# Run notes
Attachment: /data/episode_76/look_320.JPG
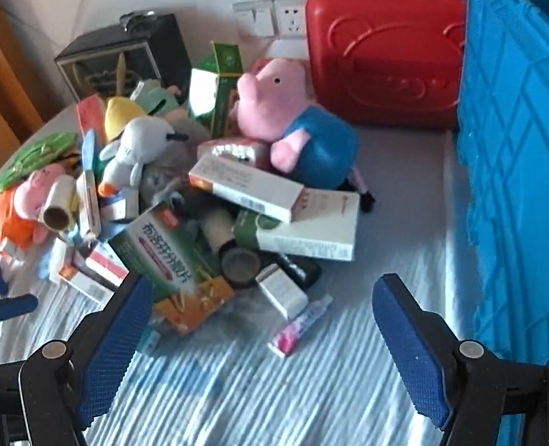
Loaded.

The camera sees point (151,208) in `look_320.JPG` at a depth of 392 mm.
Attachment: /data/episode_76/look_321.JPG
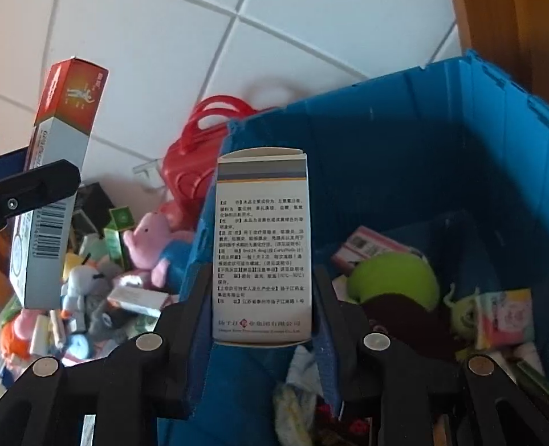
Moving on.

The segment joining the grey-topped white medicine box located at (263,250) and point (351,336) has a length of 38 mm.
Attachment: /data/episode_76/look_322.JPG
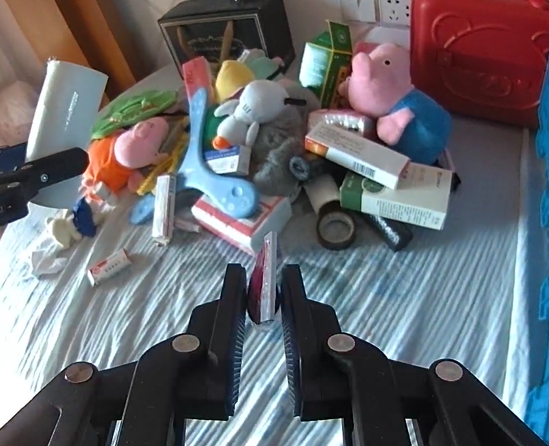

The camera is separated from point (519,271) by 397 mm.
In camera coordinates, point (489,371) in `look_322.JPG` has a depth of 345 mm.
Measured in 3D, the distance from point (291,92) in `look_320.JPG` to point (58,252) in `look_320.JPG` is 407 mm.
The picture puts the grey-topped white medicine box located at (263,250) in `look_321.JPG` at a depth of 108 mm.
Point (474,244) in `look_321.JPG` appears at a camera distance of 547 mm.
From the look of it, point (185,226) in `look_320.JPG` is 443 mm from the camera.
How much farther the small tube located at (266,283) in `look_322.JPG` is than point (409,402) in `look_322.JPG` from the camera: 42 mm.
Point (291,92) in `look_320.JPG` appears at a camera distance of 422 mm.
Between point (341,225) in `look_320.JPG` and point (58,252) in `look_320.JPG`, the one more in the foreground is point (341,225) in `look_320.JPG`.
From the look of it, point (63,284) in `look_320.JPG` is 470 mm from the camera.
